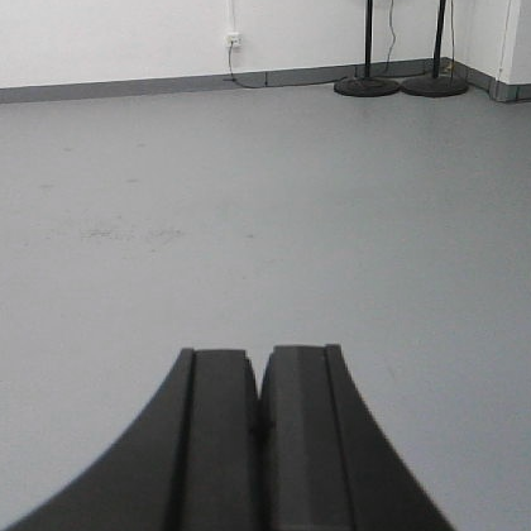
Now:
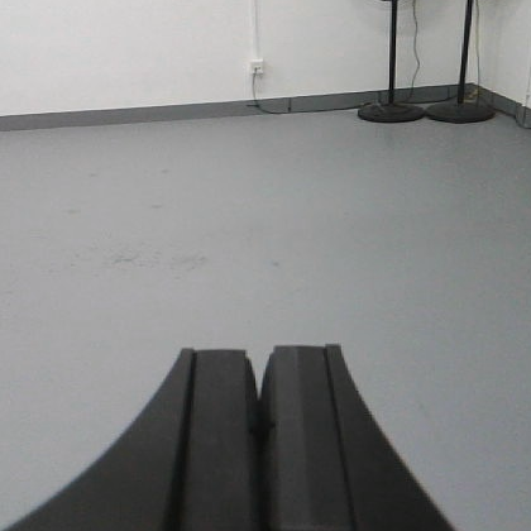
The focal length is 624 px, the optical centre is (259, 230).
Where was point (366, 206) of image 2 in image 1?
[341, 180]
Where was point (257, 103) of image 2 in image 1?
[233, 77]
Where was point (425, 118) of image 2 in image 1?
[400, 92]
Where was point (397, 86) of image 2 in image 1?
[373, 60]
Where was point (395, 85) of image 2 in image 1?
[371, 59]
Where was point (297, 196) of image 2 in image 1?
[273, 170]
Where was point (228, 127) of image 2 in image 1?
[204, 101]
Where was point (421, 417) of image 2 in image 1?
[391, 382]
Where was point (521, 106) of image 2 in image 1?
[494, 80]
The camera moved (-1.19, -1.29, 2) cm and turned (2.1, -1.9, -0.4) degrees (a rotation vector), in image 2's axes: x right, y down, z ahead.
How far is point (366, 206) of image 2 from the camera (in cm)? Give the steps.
Match in image 1: (341, 180)
Lens distortion: small
With the camera's turn undone = (341, 180) rotated by (-2.1, 1.9, 0.4) degrees = (362, 203)
Disparity in x = 362 - 366 = -4 px, too small to triangulate
Depth ≈ 253.3 cm
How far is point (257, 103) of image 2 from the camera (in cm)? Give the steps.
Match in image 1: (233, 77)
Lens distortion: small
With the camera's turn undone = (233, 77) rotated by (-2.1, 1.9, 0.4) degrees = (255, 101)
Disparity in x = 255 - 257 = -2 px, too small to triangulate
Depth ≈ 392.9 cm
